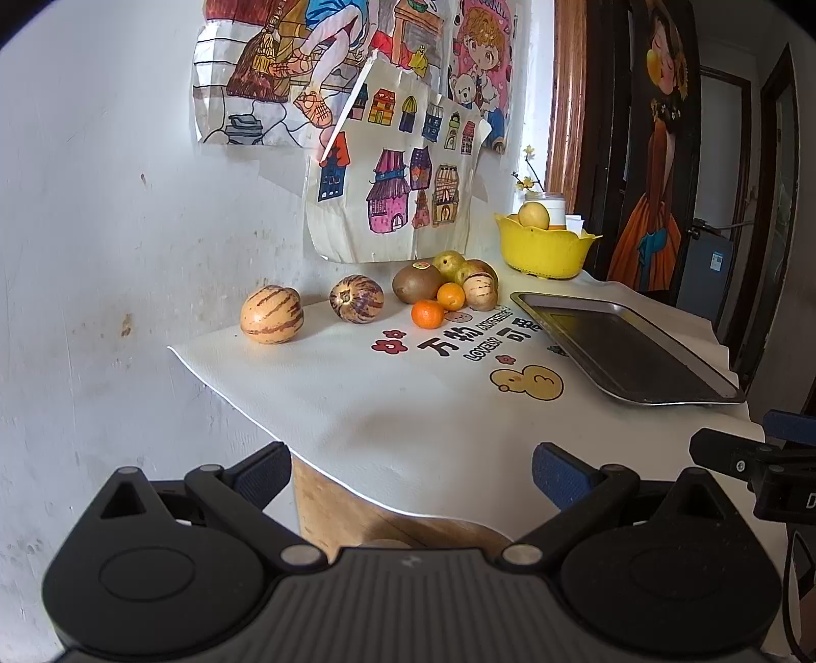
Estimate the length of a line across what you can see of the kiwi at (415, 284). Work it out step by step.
Actual size ~ 5.8 cm
Endpoints: (400, 300), (434, 266)
Size in pixels = sqrt((434 - 400)**2 + (300 - 266)**2) = 48 px
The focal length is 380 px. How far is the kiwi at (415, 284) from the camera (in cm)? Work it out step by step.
Distance = focal length * actual size / size in pixels = 380 * 5.8 / 48 = 45.9 cm
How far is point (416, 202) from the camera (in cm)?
50.3
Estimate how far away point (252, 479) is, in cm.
10.2
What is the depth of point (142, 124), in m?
0.20
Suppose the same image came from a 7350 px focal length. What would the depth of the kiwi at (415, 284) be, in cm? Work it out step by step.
Distance = focal length * actual size / size in pixels = 7350 * 5.8 / 48 = 888.1 cm
